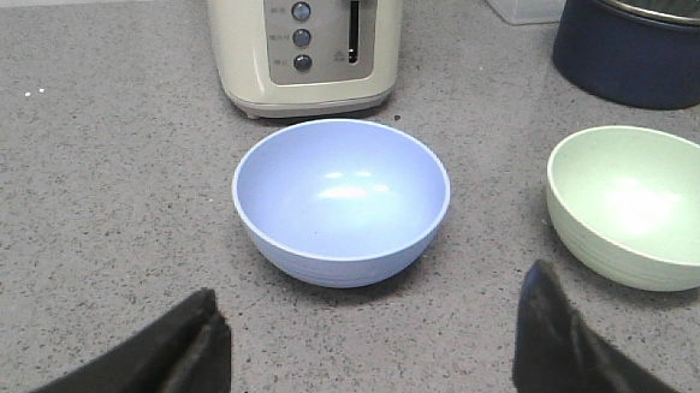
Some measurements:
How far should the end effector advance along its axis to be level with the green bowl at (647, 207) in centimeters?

30.4 cm

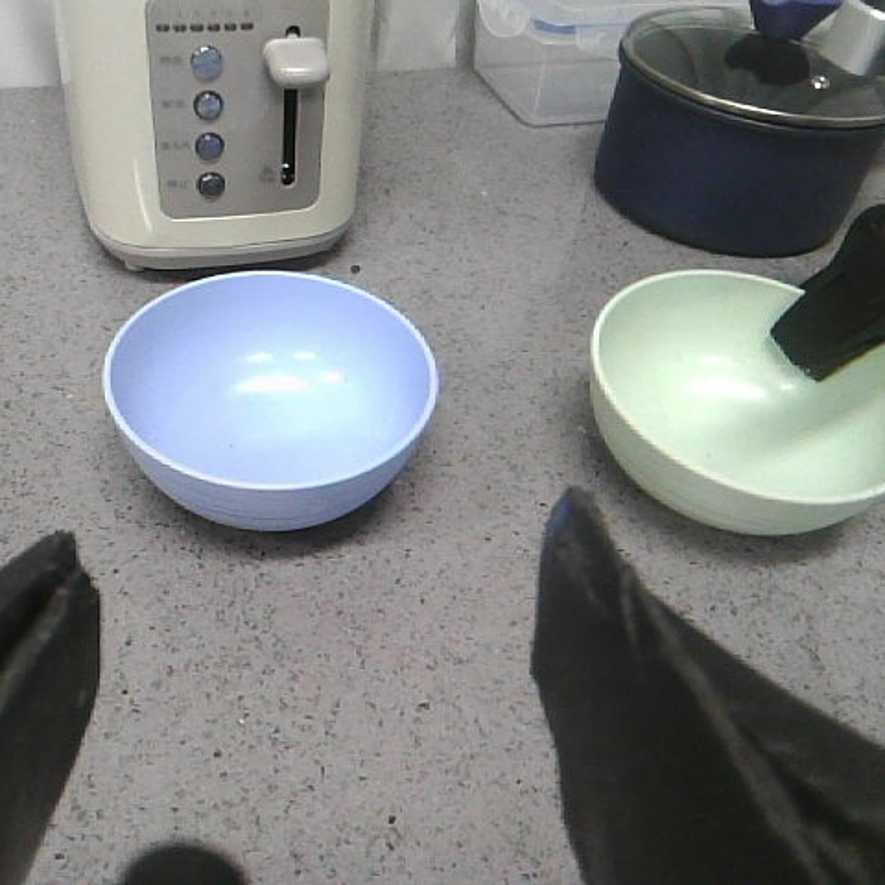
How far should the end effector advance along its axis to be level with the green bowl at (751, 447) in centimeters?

28.4 cm

